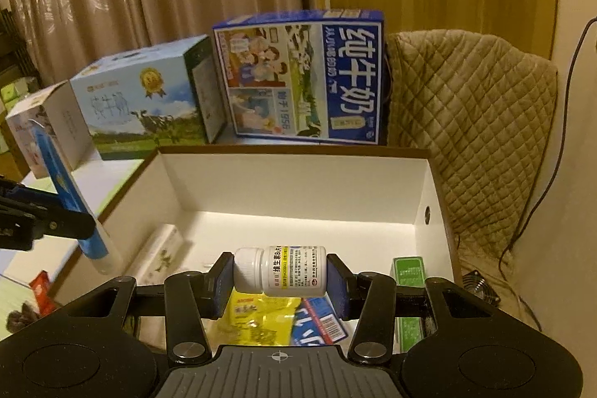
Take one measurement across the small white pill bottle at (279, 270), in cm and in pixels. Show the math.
Physical span ~ 2.3 cm
Endpoints: (279, 296), (280, 245)
Span in the image = sqrt((280 - 279)**2 + (296 - 245)**2) = 51 px
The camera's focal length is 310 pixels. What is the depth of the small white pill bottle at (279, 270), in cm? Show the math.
Depth = focal length * physical span / span in the image = 310 * 2.3 / 51 = 14.0 cm
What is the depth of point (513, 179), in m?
0.551
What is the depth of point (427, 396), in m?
0.041
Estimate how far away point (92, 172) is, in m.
0.583
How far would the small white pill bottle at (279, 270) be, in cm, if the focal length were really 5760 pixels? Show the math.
Depth = focal length * physical span / span in the image = 5760 * 2.3 / 51 = 259.8 cm
